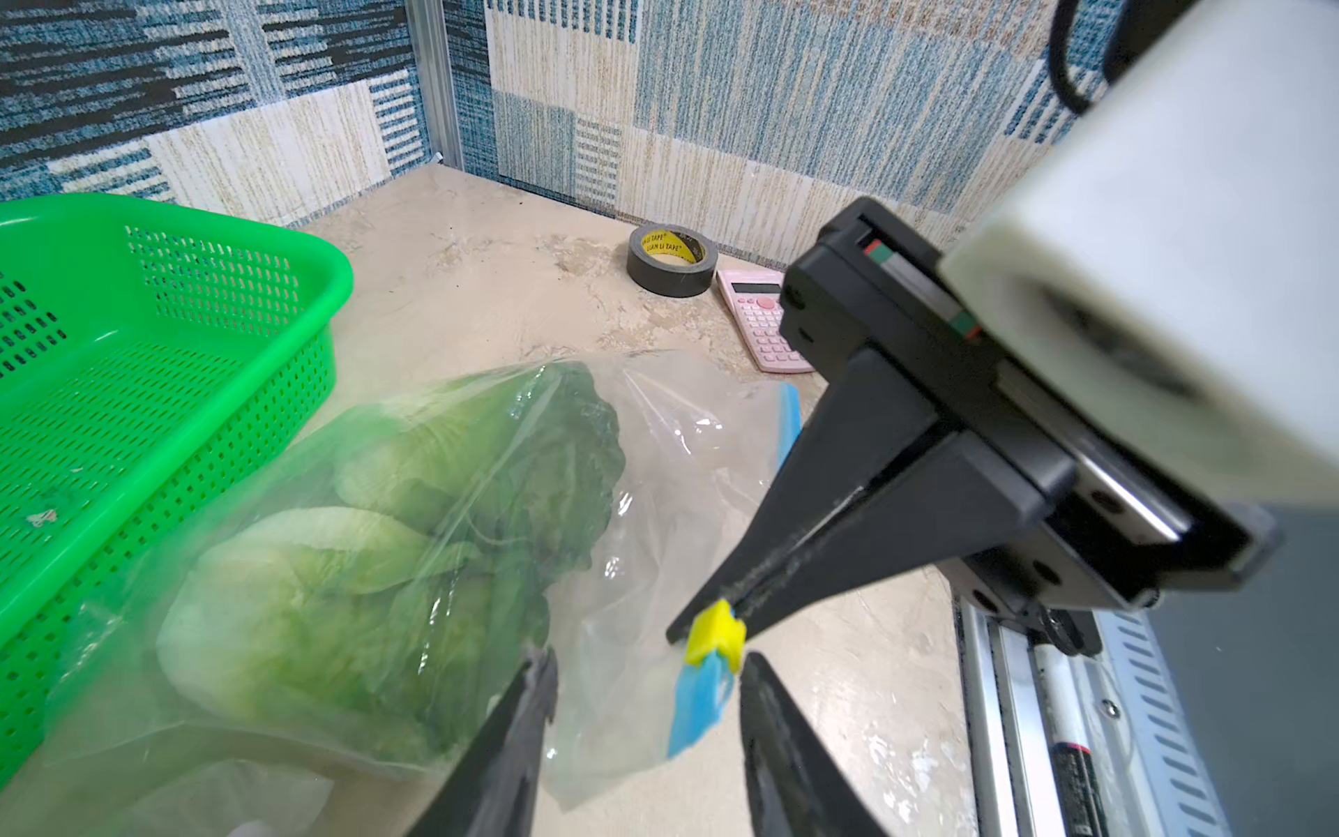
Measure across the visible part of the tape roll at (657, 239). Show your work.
Real size ≈ 9.9 cm
Opposite edges: (628, 250), (713, 271)
Apparent size = sqrt((713 - 628)^2 + (271 - 250)^2) = 88 px
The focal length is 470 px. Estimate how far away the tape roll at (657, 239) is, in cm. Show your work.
Depth = focal length * real size / apparent size = 470 * 9.9 / 88 = 52.9 cm
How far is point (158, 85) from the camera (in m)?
0.409
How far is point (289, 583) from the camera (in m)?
0.223
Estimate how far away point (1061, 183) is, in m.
0.049
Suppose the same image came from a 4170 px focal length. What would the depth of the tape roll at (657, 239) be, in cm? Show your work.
Depth = focal length * real size / apparent size = 4170 * 9.9 / 88 = 469.1 cm
